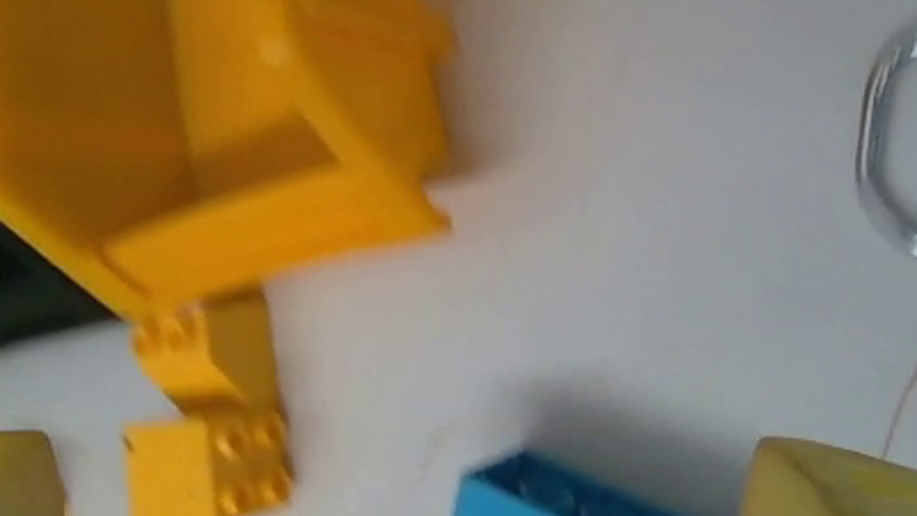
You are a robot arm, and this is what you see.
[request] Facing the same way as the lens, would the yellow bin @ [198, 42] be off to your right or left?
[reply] left
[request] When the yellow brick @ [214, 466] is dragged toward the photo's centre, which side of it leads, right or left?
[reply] right
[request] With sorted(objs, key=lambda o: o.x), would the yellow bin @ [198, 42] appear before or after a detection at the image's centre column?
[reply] before
